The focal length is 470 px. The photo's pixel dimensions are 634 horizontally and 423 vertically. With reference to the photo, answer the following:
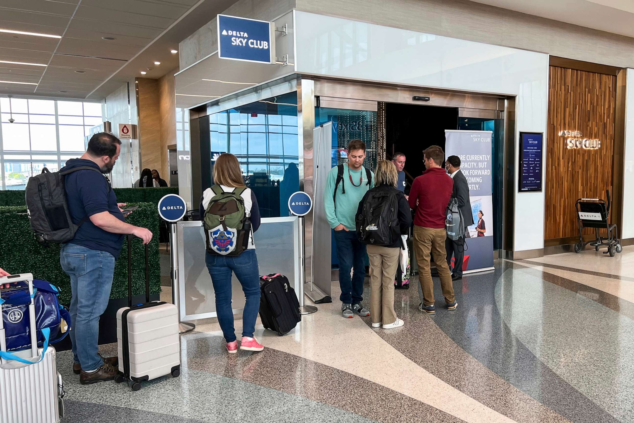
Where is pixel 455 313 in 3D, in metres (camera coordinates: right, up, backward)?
(1.39, -1.02, -4.66)

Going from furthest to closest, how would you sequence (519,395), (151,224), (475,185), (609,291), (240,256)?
(475,185), (609,291), (151,224), (240,256), (519,395)

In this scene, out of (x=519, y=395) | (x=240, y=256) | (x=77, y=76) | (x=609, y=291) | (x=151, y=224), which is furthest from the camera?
(x=77, y=76)

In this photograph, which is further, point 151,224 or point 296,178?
point 296,178

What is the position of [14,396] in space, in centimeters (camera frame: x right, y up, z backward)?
(-147, -90, -226)

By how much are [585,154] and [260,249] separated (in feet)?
21.9

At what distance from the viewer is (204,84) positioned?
7078 mm

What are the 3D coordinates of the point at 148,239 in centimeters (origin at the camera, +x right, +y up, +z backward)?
(-107, -18, -296)

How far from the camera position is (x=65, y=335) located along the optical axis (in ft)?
9.14

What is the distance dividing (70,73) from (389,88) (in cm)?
1060

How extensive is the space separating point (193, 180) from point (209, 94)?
64.2 inches

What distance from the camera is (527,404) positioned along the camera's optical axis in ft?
9.16

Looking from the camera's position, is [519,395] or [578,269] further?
[578,269]

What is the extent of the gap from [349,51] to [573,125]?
4.73 meters

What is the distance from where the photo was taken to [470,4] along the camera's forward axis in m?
6.75

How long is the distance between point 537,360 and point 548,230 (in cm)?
516

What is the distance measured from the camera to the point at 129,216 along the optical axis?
3.94 metres

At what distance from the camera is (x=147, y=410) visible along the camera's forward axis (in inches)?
108

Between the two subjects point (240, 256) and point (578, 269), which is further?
point (578, 269)

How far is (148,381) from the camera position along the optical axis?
313 centimetres

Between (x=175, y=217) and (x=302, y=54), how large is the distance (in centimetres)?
265

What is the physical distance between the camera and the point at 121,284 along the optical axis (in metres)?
3.97

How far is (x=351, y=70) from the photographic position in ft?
18.9
